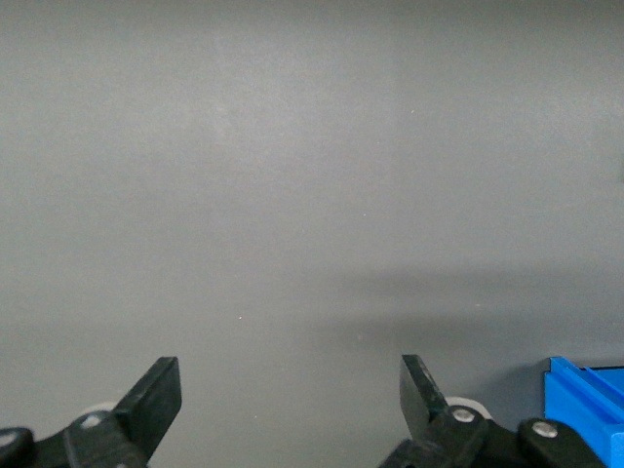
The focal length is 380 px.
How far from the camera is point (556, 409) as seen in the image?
46.3 cm

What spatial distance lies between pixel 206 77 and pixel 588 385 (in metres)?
0.565

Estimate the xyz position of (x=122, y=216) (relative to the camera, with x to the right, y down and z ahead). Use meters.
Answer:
(-0.252, -0.028, 0.492)

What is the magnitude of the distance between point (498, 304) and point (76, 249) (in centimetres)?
56.0

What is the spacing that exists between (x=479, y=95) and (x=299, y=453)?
1.735 feet

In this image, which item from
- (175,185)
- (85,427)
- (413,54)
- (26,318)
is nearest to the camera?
(85,427)

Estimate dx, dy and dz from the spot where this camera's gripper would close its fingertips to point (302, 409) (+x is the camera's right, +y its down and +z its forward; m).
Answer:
(-0.007, 0.175, 0.356)

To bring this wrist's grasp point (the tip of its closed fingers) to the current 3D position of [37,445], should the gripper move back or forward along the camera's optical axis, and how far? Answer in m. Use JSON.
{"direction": "back", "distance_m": 0.061}

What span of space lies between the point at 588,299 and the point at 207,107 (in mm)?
537

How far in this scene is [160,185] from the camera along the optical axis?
48.3 centimetres

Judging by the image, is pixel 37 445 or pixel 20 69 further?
pixel 20 69

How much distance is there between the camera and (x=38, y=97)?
1.555ft

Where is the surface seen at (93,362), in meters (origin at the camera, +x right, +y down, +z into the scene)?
(-0.312, 0.174, 0.526)

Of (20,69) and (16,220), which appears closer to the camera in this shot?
(20,69)

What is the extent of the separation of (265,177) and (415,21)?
25.5cm

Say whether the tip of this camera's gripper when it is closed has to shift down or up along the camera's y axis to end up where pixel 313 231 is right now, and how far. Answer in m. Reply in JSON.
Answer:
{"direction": "up", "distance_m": 0.071}

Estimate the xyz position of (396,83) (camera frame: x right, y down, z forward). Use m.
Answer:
(0.097, -0.185, 0.450)

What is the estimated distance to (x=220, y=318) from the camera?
50.6 centimetres

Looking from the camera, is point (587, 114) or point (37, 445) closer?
point (37, 445)

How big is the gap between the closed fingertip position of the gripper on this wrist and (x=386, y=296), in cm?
34.2

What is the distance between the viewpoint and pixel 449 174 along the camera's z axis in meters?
0.463

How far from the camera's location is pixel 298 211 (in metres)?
0.479

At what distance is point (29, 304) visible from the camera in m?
0.518

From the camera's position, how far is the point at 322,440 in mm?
525

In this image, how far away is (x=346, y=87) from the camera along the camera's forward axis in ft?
1.487

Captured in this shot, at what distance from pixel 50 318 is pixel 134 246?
0.164 m

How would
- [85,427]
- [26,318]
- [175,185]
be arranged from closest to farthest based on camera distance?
[85,427] → [175,185] → [26,318]
